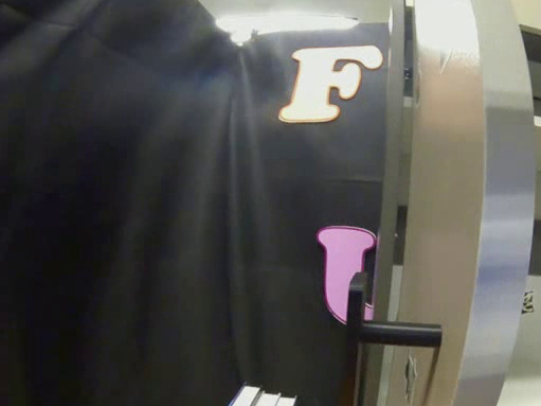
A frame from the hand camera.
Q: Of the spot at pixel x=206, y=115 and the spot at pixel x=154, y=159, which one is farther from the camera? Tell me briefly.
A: Farther: the spot at pixel x=206, y=115
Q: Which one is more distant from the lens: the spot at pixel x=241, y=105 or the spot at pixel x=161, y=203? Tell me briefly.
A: Looks like the spot at pixel x=241, y=105.
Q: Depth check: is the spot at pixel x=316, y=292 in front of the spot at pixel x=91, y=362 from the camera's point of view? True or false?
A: false
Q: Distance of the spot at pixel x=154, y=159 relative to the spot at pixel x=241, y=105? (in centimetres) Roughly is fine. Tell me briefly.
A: Estimated: 40 centimetres.
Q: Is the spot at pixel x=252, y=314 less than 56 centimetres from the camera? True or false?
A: false
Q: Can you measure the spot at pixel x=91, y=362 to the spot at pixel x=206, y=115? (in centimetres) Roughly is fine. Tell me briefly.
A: 77 centimetres or so.
